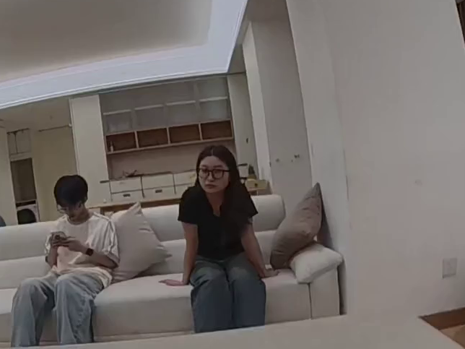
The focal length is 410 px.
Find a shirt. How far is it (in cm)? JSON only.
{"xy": [218, 231], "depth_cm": 212.3}
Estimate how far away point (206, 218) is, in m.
2.11
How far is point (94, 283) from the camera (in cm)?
222.2
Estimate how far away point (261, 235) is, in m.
2.50
